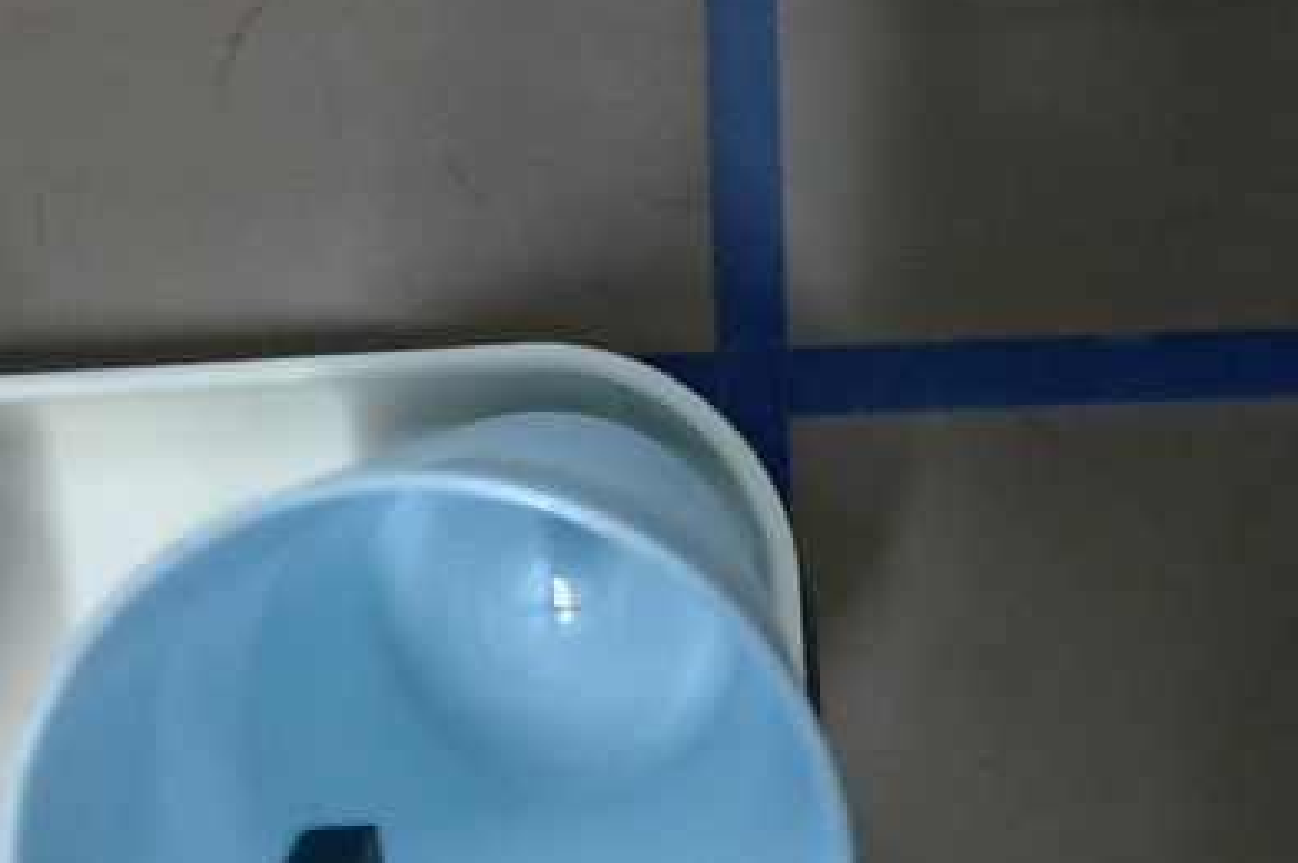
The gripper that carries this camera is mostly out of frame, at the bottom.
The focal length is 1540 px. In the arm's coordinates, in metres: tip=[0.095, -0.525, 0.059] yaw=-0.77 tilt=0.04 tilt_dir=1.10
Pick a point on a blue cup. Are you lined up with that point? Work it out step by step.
Blue cup: at (492, 645)
Where the gripper would land: (868, 857)
Gap right in the image ≈ -0.050 m
Gap up in the image ≈ 0.004 m
Image right, in the arm's axes = (cos(yaw), sin(yaw)) = (cos(-0.77), sin(-0.77)) = (0.718, -0.696)
Image up, in the arm's axes = (-sin(yaw), cos(yaw)) = (0.696, 0.718)
Move = gap right · image right + gap up · image up = -0.050 · (0.718, -0.696) + 0.004 · (0.696, 0.718) = (-0.033, 0.038) m
Target = tip + move = (0.095, -0.525) + (-0.033, 0.038) = (0.062, -0.487) m
Distance to move = √((-0.033)² + 0.038²) = 0.050 m
Lined up (within 0.02 m)? 0.050 ≥ 0.02, so no
